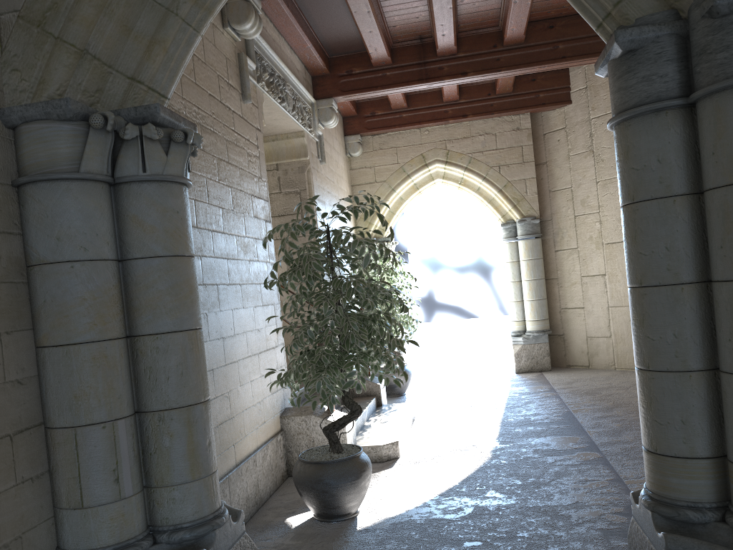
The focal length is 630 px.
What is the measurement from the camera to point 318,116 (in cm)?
590

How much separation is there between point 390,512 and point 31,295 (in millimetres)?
2054

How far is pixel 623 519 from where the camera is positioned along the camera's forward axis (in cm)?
281

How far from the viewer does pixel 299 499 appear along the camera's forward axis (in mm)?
3543

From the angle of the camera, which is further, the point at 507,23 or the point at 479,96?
the point at 479,96

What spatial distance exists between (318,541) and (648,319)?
1854mm

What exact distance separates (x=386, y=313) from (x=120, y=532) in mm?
1620

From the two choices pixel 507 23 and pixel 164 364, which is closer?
pixel 164 364

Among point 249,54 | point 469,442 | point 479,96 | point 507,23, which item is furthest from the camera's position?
point 479,96

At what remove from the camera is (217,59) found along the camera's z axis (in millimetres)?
3532

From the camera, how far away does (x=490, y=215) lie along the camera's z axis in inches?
359

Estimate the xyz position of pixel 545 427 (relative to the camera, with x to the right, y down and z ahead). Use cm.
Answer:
(130, 90, 460)

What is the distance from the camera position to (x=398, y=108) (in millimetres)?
7236

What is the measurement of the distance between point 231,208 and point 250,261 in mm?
365

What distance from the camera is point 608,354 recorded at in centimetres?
691

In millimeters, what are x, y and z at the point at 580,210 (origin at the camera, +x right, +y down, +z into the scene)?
(2369, -1042, 7006)

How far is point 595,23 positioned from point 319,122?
173 inches

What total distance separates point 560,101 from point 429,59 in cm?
201

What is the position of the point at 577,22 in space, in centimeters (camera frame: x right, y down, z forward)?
(183, -245, 552)

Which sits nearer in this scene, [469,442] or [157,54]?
[157,54]

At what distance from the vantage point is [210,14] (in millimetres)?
1950

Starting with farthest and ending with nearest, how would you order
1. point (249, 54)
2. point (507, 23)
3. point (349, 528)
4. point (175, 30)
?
point (507, 23)
point (249, 54)
point (349, 528)
point (175, 30)

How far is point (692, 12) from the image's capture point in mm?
1589
